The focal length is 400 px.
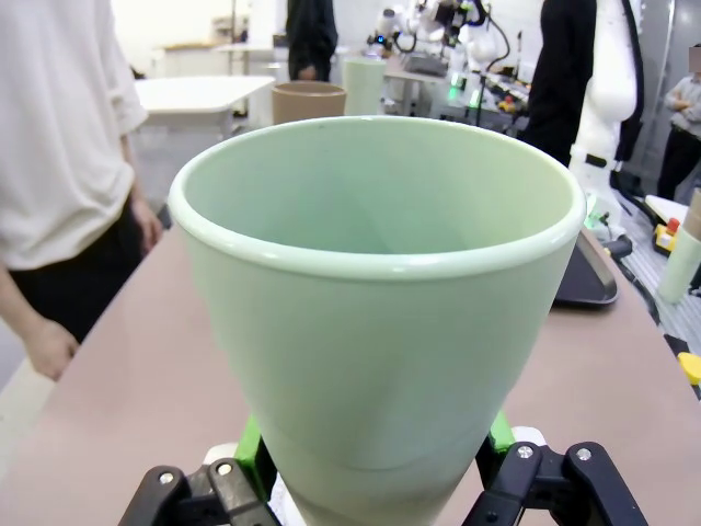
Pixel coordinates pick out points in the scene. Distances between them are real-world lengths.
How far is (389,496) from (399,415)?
3.8 centimetres

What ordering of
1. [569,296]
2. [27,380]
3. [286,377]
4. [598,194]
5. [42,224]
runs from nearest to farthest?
[286,377] → [569,296] → [42,224] → [598,194] → [27,380]

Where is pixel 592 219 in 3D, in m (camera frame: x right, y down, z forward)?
(0.596, -0.124, 0.851)

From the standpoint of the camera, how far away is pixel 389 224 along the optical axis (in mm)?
122

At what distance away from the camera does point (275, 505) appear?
210mm

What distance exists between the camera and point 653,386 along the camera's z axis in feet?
0.976

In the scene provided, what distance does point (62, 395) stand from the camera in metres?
0.246

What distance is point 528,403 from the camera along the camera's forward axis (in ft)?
0.939

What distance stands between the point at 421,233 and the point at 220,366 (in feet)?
0.755

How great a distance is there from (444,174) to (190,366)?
0.848 ft

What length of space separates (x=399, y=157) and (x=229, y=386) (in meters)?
0.230

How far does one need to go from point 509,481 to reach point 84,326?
0.651 m

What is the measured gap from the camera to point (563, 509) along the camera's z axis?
0.082 meters

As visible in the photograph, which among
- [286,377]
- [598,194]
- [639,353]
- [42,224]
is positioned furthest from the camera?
[598,194]

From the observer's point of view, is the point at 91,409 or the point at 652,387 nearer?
the point at 91,409

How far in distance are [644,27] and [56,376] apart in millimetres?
4892

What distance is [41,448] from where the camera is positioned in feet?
0.670

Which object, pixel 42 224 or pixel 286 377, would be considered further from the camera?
pixel 42 224

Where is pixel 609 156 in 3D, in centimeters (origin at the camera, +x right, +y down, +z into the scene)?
(62.2, -27.3, 78.5)

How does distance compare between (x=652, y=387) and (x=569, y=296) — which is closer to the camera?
(x=652, y=387)

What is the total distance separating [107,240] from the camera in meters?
0.586

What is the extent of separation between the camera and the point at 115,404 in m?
0.250

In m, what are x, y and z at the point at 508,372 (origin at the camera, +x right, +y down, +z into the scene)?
(0.030, 0.019, 0.070)
